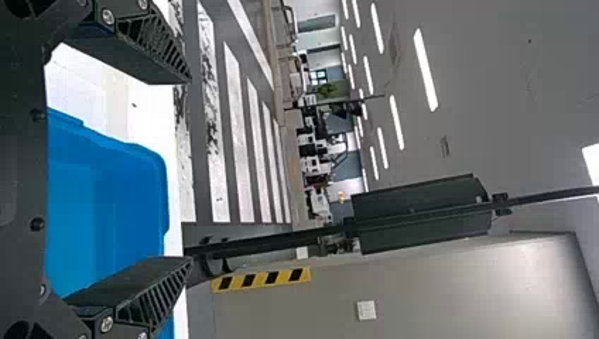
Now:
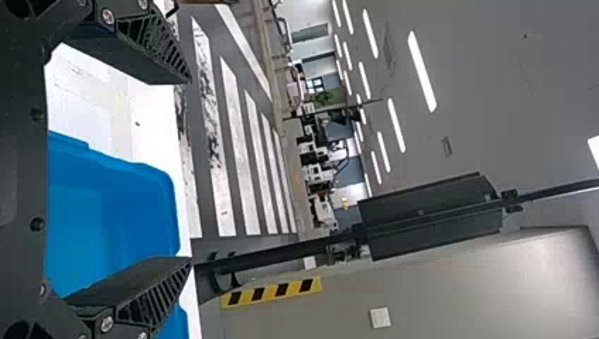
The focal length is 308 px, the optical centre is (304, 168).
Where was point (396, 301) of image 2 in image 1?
[383, 295]
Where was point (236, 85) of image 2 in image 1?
[239, 72]
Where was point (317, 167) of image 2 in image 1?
[315, 159]
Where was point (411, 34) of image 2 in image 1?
[418, 31]
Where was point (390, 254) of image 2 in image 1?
[380, 249]
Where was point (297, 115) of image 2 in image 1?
[298, 106]
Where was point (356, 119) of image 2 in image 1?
[357, 113]
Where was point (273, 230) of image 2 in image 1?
[267, 219]
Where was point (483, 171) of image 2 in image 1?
[477, 173]
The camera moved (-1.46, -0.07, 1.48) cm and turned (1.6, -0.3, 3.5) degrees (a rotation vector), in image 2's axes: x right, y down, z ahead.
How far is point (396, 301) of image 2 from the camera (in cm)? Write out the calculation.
In image 1: (383, 295)
Lens distortion: small
With the camera's turn undone = (383, 295) rotated by (-1.6, 0.3, -3.5) degrees = (394, 300)
Shift in x = 394 − 396 = -2 px, too small to triangulate
Depth ≈ 218.1 cm
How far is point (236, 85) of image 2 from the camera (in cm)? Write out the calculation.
In image 1: (239, 72)
Lens distortion: small
With the camera's turn undone = (239, 72) rotated by (-1.6, 0.3, -3.5) degrees = (236, 85)
Shift in x = 236 − 236 = 0 px, too small to triangulate
Depth ≈ 426.1 cm
